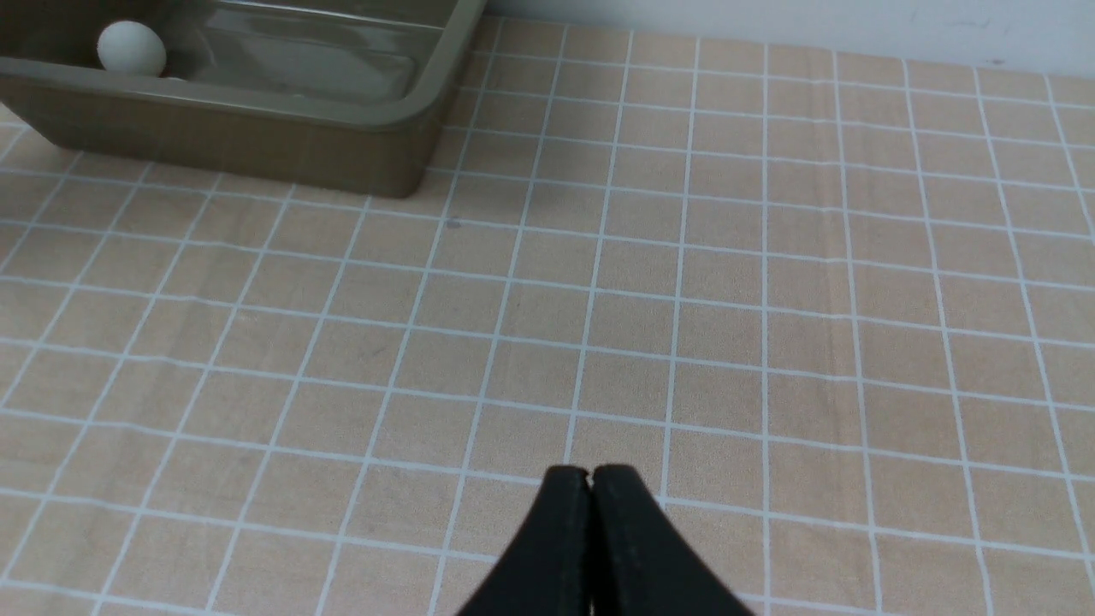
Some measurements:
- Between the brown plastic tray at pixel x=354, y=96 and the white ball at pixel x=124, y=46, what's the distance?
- around 14.5 cm
